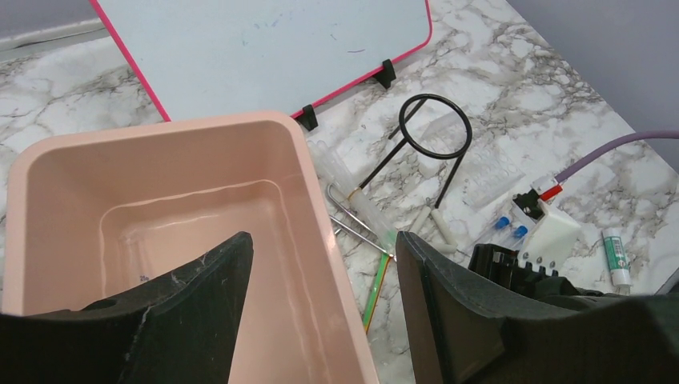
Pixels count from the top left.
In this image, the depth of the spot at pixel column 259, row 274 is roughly 0.383 metres.
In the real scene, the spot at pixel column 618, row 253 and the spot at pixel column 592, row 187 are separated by 0.112 metres, point to point.
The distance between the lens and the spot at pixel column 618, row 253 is 0.477 metres.
